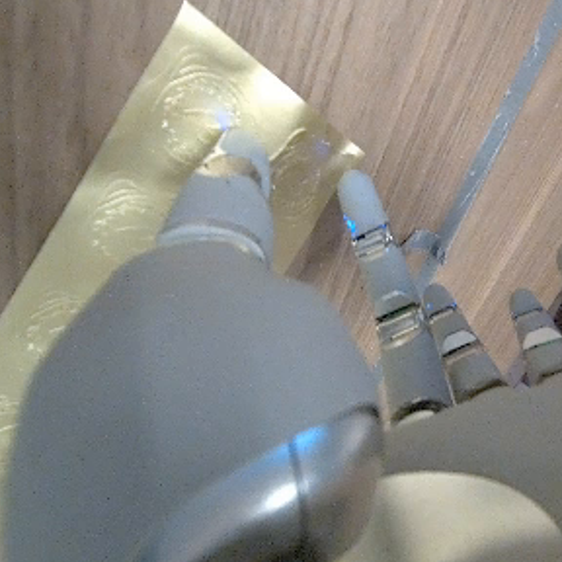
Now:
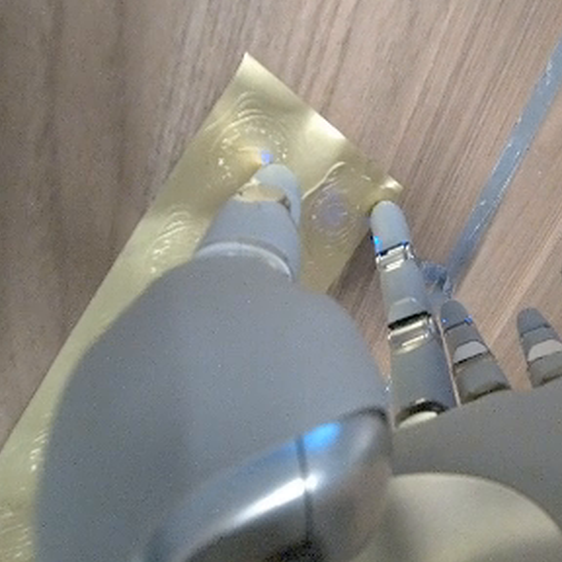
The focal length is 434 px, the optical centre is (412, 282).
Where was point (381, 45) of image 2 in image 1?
[380, 26]
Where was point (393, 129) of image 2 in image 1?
[391, 106]
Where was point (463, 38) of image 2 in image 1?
[456, 15]
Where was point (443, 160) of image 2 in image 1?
[437, 133]
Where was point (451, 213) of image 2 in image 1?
[444, 183]
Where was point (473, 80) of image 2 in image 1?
[465, 56]
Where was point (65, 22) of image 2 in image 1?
[93, 19]
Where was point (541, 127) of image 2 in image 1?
[528, 97]
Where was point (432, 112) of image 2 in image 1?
[427, 87]
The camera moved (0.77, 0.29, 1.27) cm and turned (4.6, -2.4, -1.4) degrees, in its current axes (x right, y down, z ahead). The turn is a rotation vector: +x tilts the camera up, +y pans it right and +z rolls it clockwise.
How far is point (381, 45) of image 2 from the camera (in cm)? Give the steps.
Same point in image 1: (380, 26)
Lens distortion: small, but non-square pixels can throw off triangulation
Estimated depth ≈ 14.5 cm
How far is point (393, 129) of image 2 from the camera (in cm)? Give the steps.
Same point in image 1: (391, 106)
Lens distortion: small, but non-square pixels can throw off triangulation
Estimated depth ≈ 16.6 cm
